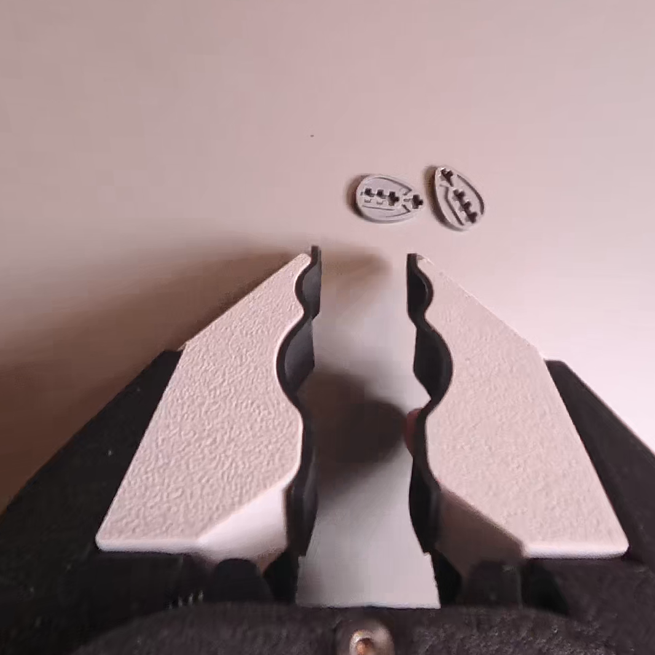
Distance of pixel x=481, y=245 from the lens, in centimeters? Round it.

Around 16 cm.

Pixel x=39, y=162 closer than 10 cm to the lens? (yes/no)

No.

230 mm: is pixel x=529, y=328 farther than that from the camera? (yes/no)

No.

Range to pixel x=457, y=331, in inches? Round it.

Around 4 in.

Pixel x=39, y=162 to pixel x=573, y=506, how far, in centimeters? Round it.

Around 17 cm.

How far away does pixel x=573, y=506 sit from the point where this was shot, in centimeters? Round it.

Around 7 cm.

